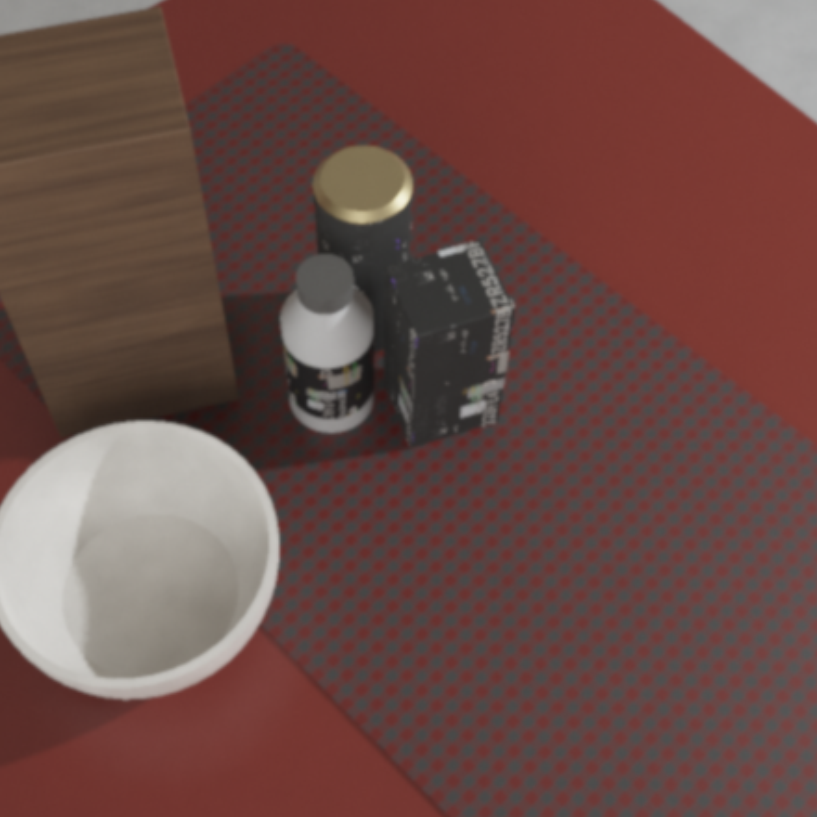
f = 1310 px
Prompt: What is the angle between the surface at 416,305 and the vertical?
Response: 90 deg

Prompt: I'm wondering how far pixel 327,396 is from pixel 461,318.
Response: 10 centimeters

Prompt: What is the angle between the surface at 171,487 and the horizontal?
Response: 61 deg

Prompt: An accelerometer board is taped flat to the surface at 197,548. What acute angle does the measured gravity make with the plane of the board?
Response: 90 deg

